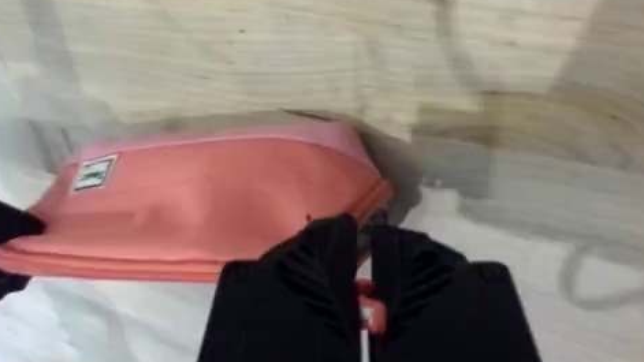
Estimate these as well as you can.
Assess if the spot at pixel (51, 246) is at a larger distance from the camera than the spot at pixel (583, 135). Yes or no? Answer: yes
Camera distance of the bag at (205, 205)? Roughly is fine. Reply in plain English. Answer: Looks like 25 centimeters.
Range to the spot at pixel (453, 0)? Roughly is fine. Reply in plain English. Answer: It's roughly 21 centimeters from the lens.
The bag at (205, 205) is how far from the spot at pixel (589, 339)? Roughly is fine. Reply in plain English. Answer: About 21 centimeters.
